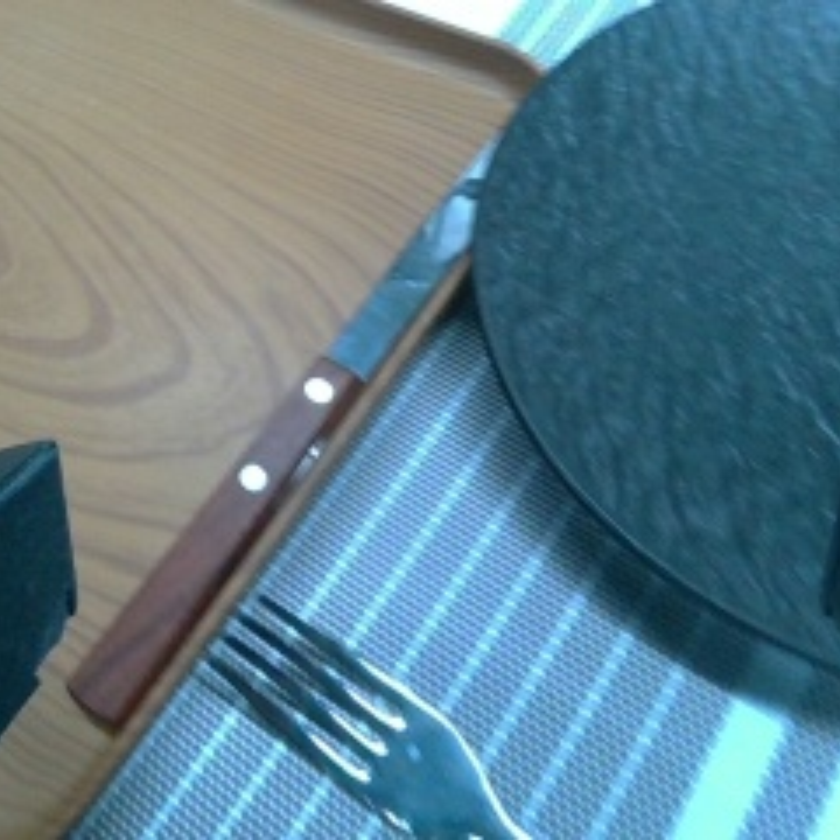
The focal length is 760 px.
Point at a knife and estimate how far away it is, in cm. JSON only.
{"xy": [288, 481], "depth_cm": 18.3}
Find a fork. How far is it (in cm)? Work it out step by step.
Pixel: (386, 736)
Edges: (339, 783), (410, 691)
Size in the image = √((410 − 339)² + (783 − 691)²) = 116 px
True size ≈ 2.4 cm
Distance = focal length × true size ÷ size in the image = 760 × 2.4 ÷ 116 = 15.7 cm
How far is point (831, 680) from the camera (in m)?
0.162
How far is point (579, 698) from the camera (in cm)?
16.5
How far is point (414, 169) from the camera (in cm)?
23.1
